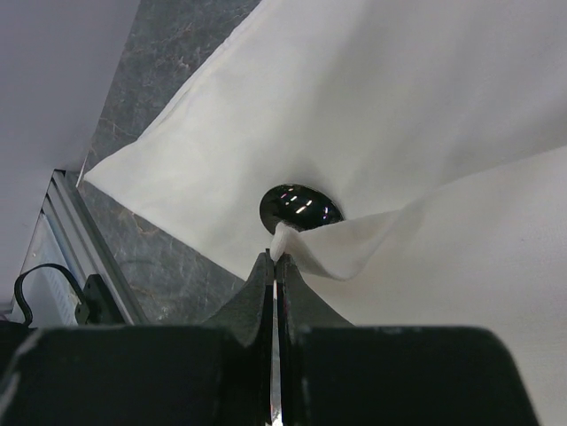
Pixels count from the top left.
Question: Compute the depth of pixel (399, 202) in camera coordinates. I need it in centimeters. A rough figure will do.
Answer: 19 centimeters

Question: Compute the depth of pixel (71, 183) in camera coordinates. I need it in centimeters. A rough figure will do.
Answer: 50 centimeters

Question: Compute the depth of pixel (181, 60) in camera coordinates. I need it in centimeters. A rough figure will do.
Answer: 34 centimeters

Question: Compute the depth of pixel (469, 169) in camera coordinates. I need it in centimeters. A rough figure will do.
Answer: 17 centimeters

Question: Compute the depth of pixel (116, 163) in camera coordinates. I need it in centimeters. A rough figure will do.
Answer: 36 centimeters

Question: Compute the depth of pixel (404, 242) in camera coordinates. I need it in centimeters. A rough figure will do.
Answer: 19 centimeters

